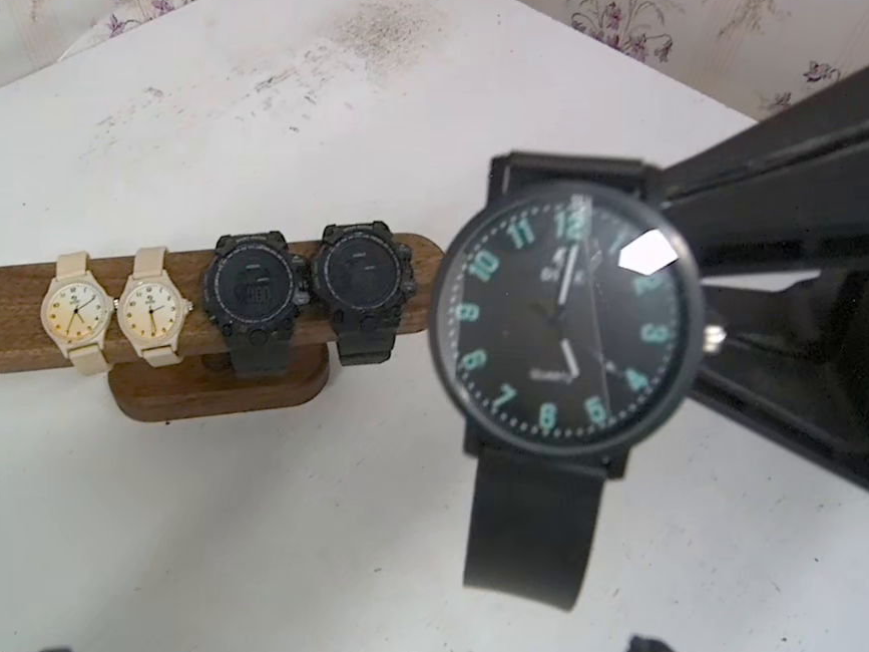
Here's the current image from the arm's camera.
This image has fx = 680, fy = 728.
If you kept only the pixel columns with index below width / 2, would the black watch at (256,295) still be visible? yes
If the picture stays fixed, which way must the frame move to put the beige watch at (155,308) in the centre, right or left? left
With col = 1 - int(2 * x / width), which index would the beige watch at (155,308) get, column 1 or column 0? column 1
